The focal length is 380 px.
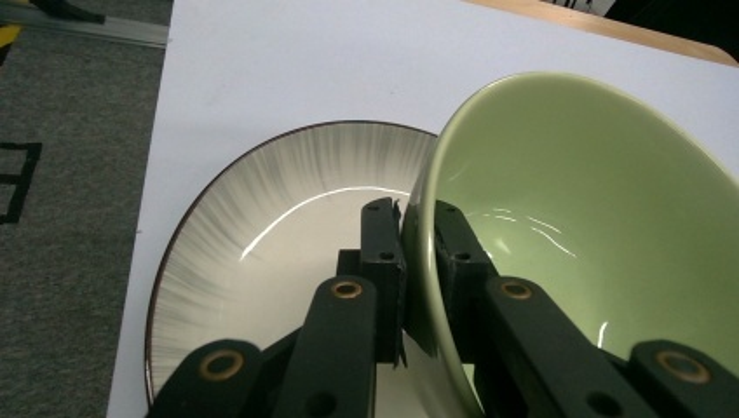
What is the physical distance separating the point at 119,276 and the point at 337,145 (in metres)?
0.702

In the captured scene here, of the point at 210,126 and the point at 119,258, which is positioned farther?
the point at 119,258

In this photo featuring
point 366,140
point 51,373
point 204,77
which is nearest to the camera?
point 366,140

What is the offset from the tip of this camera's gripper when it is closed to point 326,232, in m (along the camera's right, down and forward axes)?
(-0.029, 0.004, 0.058)

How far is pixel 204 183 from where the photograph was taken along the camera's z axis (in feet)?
0.561

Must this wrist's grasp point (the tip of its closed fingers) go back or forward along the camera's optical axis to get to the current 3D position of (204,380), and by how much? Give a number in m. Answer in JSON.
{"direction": "back", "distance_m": 0.062}

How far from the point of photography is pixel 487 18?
0.354 metres

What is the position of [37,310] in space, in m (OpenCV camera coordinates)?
(-0.558, 0.174, 0.632)

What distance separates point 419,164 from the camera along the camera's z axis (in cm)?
19.1

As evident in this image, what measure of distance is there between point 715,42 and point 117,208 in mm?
1539

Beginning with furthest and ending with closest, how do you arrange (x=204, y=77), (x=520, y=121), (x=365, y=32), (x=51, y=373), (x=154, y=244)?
(x=51, y=373) → (x=365, y=32) → (x=204, y=77) → (x=154, y=244) → (x=520, y=121)

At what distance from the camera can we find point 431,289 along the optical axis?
7.0 cm

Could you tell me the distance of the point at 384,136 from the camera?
0.184 m

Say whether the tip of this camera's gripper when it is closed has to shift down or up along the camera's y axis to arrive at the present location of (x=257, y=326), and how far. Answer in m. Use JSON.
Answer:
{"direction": "down", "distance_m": 0.038}

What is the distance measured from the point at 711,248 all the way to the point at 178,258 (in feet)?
0.541

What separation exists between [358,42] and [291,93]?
0.079 m

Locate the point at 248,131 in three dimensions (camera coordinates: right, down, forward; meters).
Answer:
(-0.061, -0.039, 0.194)

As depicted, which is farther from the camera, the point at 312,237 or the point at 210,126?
the point at 210,126

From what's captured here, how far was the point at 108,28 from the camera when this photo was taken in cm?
97.2

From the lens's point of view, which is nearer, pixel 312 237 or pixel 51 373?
pixel 312 237

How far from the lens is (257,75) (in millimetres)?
216

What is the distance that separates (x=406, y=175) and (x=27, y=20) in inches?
47.75

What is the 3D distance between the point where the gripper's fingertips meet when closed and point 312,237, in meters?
0.065

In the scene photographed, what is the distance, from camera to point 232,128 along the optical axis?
0.192 m

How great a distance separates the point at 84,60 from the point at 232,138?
3.331 ft

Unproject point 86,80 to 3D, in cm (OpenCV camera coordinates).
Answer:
(-66.7, -30.2, 88.6)

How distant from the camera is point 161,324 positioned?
0.372 ft
